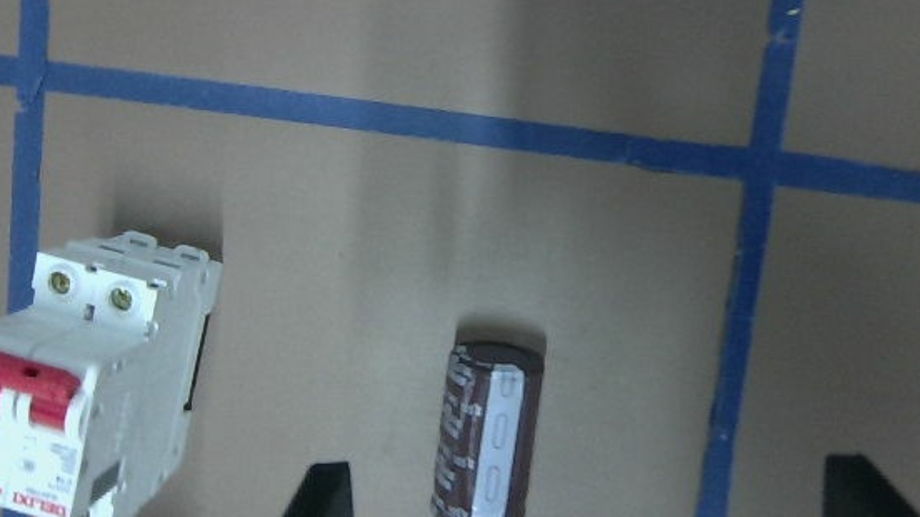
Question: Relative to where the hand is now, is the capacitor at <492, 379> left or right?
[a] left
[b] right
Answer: a

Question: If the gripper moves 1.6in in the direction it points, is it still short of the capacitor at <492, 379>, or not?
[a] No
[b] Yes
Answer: b

